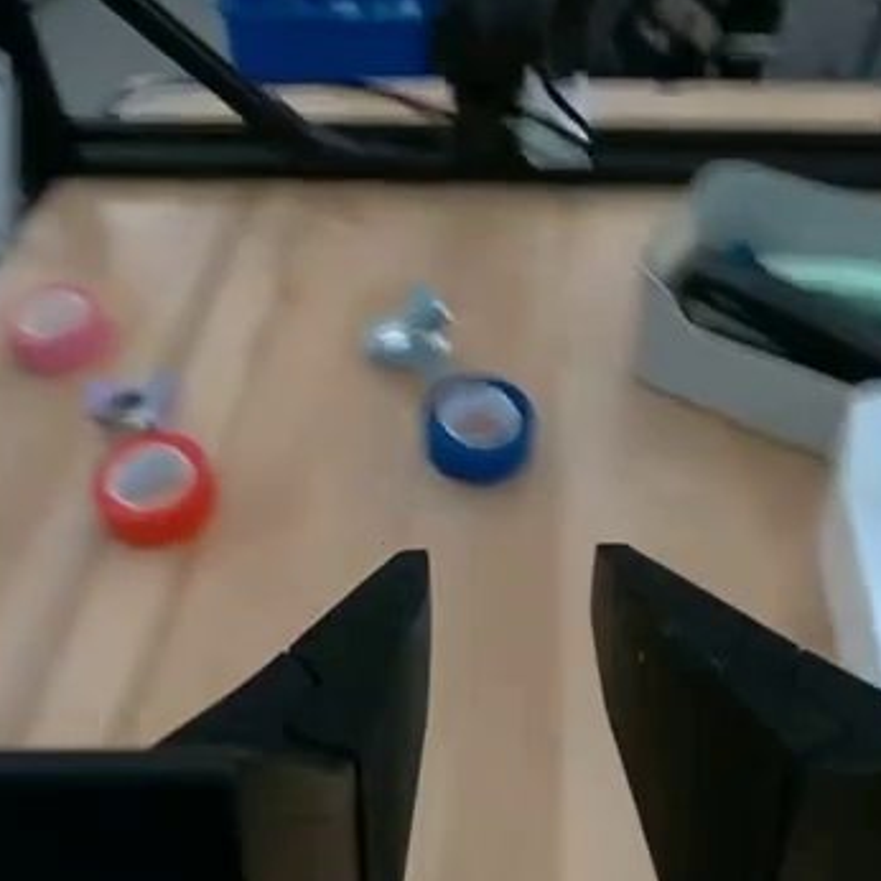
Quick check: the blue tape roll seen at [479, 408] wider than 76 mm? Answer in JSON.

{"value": false}

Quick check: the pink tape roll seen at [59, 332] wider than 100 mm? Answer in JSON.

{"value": false}

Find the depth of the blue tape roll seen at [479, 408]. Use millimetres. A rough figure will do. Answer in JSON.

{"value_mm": 461}

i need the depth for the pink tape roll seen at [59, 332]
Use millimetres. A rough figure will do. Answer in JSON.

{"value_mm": 517}

